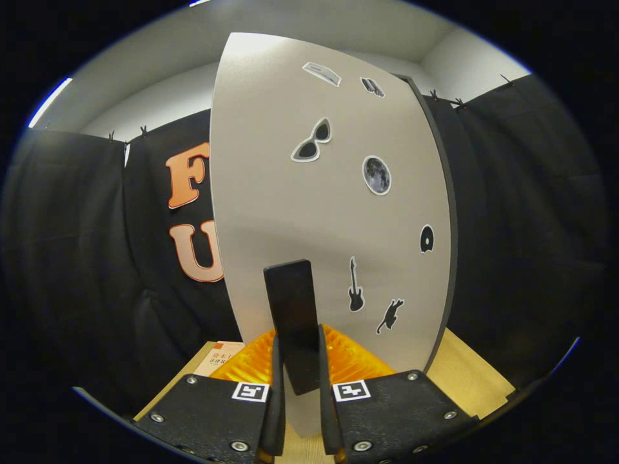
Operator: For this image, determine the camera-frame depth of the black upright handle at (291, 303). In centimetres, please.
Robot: Approx. 12.7 cm
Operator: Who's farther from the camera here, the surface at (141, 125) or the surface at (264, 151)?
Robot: The surface at (141, 125)
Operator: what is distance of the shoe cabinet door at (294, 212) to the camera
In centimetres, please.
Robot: Approx. 13.8 cm
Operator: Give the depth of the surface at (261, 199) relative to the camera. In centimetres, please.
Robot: Approx. 13.0 cm
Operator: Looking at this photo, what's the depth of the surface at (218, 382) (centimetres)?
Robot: Approx. 5.9 cm
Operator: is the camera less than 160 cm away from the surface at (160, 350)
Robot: Yes
